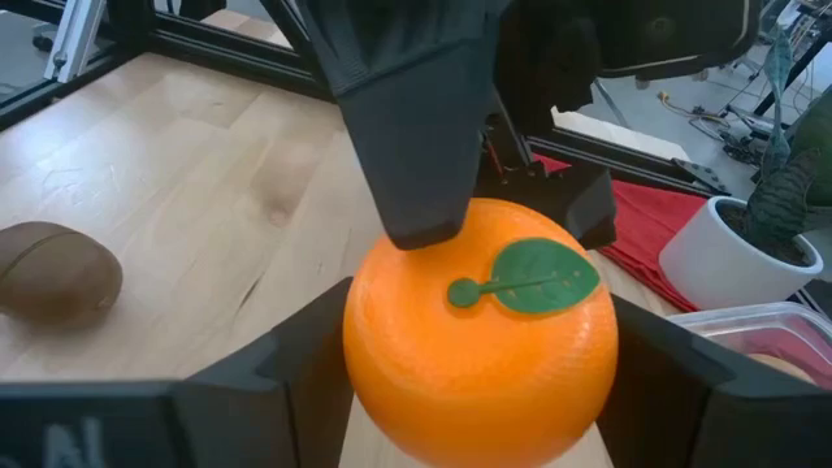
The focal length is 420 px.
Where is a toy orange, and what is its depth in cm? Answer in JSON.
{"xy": [484, 371], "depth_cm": 6.5}
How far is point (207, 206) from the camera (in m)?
0.326
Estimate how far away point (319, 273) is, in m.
0.306
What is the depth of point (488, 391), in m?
0.064
